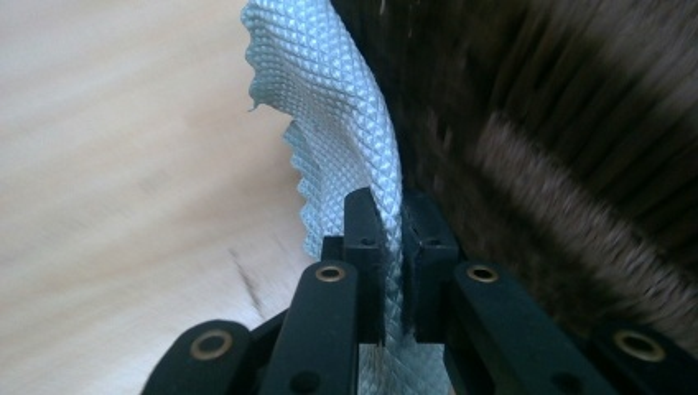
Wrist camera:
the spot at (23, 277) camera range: 157 mm
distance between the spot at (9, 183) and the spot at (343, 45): 189 mm
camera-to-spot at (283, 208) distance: 174 mm
